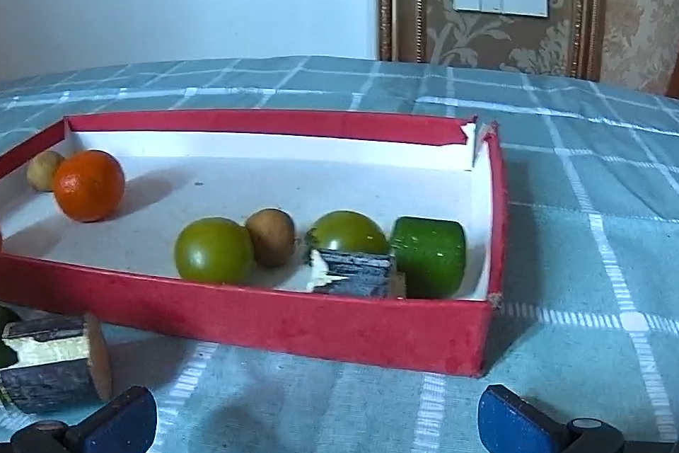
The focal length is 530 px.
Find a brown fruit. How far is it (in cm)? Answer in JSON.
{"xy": [270, 227], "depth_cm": 23.7}
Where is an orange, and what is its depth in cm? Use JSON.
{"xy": [89, 182], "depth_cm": 27.6}
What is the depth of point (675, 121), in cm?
47.0
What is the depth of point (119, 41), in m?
0.878
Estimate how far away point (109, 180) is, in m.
0.284
